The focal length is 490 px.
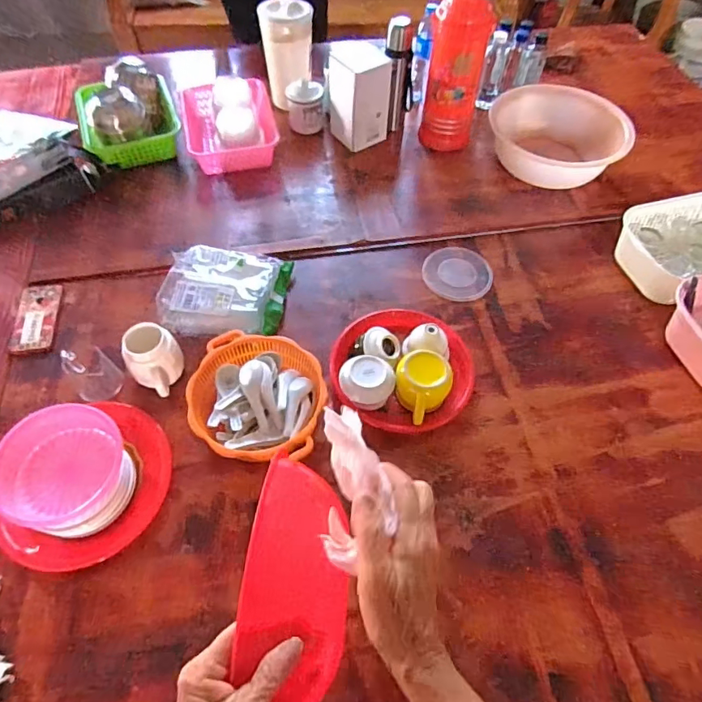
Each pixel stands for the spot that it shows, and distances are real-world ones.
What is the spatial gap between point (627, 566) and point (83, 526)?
0.805 m

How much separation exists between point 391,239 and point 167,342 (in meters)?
0.525

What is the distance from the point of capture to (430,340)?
859mm

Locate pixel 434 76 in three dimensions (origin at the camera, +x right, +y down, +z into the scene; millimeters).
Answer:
(190, -627, 1116)

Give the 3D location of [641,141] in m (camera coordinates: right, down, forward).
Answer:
(0.770, -0.555, 1.294)

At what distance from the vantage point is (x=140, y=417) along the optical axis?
809 mm

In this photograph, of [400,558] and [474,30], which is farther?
[474,30]

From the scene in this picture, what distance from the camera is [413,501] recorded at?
344 mm

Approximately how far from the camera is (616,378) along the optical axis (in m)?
0.861

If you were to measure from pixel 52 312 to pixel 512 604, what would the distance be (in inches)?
37.66

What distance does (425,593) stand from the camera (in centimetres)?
32.0

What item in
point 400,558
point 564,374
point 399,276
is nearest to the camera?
point 400,558

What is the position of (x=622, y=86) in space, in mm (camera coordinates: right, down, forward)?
(763, -742, 1369)

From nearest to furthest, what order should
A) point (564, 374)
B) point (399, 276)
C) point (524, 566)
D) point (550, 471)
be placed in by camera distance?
point (524, 566), point (550, 471), point (564, 374), point (399, 276)

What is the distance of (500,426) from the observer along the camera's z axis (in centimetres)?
81.2

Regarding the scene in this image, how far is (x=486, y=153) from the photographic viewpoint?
1.267 meters

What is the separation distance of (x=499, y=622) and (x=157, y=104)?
1336 mm

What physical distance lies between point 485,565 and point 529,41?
4.144 feet

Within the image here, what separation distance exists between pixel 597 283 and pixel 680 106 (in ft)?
2.093

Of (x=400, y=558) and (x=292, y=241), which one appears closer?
(x=400, y=558)

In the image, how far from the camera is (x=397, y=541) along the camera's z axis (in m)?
0.327

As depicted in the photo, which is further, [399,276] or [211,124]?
[211,124]

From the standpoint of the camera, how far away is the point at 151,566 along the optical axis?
70.3 cm
